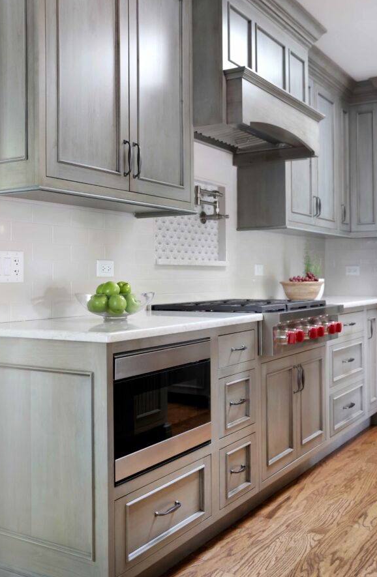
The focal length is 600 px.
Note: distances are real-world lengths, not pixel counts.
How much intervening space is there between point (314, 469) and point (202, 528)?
4.28ft

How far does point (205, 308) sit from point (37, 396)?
1122 millimetres

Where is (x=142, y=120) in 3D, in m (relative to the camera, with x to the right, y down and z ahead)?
(-0.19, -0.69, 2.46)

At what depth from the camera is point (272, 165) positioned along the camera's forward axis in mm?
3758

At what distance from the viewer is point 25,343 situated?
2008 millimetres

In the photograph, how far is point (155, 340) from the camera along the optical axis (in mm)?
2042

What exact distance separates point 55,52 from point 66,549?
63.9 inches

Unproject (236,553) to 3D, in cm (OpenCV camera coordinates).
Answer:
(19, 104, 238)

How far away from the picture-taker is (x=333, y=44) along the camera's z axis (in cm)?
399

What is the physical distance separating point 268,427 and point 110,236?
1165 millimetres

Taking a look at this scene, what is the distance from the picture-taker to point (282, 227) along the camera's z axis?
376 centimetres

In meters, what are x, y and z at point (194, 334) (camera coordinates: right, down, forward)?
(0.02, 0.17, 2.27)

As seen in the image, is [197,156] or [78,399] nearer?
[78,399]

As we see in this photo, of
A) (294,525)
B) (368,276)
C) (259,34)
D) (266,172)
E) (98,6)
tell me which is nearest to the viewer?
(98,6)

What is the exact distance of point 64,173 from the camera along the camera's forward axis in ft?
6.74

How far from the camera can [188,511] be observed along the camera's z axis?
7.41ft

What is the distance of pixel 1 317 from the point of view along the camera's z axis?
89.2 inches

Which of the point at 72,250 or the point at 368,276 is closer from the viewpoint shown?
the point at 72,250

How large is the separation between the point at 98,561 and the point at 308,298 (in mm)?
2452

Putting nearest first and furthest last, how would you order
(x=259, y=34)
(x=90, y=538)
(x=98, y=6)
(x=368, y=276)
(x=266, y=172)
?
1. (x=90, y=538)
2. (x=98, y=6)
3. (x=259, y=34)
4. (x=266, y=172)
5. (x=368, y=276)

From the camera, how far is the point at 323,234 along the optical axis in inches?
176

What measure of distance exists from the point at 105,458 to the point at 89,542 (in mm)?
275

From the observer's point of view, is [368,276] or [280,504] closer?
[280,504]
